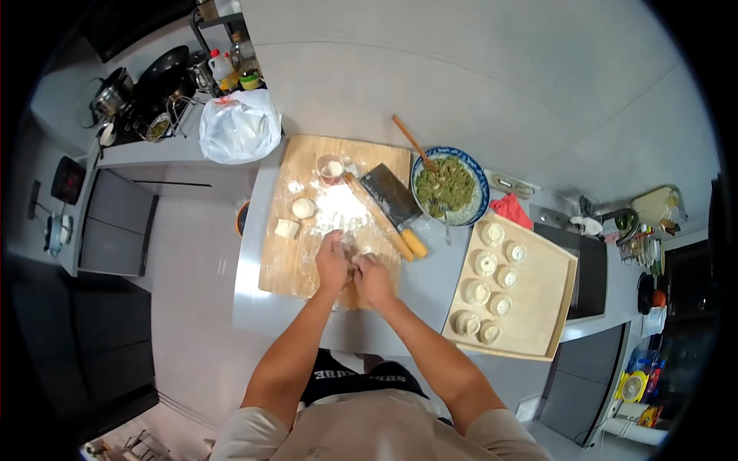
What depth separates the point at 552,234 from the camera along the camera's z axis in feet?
3.285

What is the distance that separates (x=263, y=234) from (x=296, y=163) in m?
0.218

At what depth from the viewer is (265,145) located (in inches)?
21.55

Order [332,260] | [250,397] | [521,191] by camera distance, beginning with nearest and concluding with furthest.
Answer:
1. [250,397]
2. [332,260]
3. [521,191]

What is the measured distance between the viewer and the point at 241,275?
22.48 inches

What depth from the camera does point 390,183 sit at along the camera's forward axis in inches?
24.64

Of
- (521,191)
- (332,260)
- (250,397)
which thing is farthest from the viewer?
(521,191)

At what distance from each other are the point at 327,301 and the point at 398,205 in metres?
0.306

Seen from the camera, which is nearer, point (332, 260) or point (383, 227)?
point (332, 260)

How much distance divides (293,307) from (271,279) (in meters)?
0.093

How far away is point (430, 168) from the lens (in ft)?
2.015

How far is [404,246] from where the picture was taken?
1.918ft

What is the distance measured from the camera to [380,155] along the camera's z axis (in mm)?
647

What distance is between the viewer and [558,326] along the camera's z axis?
0.612 metres

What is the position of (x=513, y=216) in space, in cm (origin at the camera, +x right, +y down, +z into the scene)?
(46.9, -5.4, 65.9)

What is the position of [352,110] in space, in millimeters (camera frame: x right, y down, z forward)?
(-47, -360, 628)

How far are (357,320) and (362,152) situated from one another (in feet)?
1.531

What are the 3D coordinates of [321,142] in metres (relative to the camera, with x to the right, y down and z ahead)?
(-0.138, -0.266, 0.648)

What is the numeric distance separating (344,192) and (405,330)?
375mm

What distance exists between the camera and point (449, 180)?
63.5cm

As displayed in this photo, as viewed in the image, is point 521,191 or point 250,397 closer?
point 250,397

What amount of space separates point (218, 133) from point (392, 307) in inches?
27.26

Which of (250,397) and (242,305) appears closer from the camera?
(250,397)
